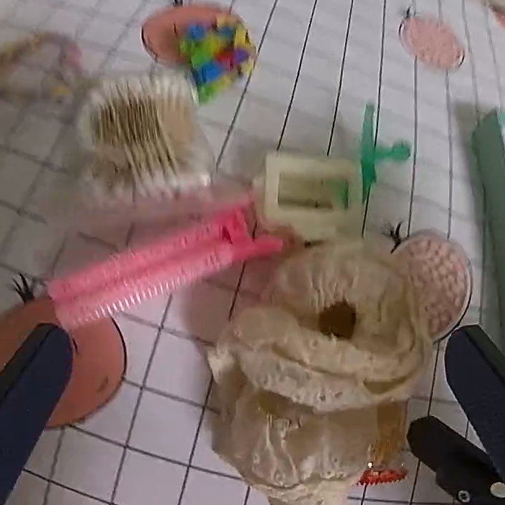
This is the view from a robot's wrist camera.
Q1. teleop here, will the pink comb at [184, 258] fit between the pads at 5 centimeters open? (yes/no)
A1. Yes.

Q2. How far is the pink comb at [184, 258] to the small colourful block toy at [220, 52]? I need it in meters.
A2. 0.115 meters.

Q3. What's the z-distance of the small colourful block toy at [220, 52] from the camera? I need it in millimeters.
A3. 234 millimeters.

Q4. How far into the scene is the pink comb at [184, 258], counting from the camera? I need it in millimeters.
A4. 192 millimeters.

